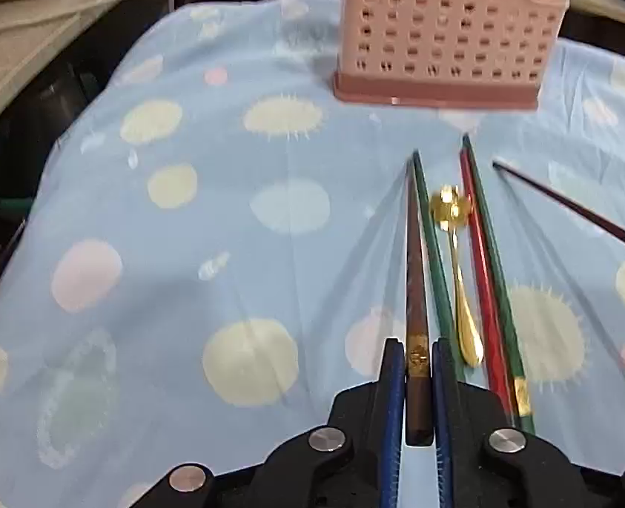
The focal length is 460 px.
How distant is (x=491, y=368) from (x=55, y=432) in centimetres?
21.7

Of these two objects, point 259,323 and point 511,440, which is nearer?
point 511,440

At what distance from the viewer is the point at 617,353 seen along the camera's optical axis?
0.684 feet

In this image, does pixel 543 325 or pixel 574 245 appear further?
pixel 574 245

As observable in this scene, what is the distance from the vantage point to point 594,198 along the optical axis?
0.287 metres

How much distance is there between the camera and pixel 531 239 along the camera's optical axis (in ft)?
0.864

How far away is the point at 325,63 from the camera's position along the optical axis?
400 mm

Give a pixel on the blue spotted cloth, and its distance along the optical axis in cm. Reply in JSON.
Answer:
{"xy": [194, 212], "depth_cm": 27.4}

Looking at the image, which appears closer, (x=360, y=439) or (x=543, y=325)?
(x=360, y=439)

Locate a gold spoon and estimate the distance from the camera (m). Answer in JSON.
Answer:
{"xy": [460, 276], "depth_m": 0.246}

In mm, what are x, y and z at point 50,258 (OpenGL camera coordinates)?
(-165, -5, -250)

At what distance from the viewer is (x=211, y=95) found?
1.175 feet

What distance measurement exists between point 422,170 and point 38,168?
0.515 m

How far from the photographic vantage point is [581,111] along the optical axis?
1.188ft

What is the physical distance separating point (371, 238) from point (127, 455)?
0.177 meters

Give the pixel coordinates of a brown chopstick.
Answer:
(417, 271)

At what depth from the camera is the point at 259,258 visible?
254mm

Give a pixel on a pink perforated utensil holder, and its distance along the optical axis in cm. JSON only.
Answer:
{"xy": [448, 25], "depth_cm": 30.3}

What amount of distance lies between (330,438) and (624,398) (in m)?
0.201

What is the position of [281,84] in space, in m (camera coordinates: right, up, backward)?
(-0.031, 0.143, -0.371)

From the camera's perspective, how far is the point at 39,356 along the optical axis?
207 millimetres

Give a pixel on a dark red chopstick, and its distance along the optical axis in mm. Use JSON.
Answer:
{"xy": [604, 224], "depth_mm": 255}
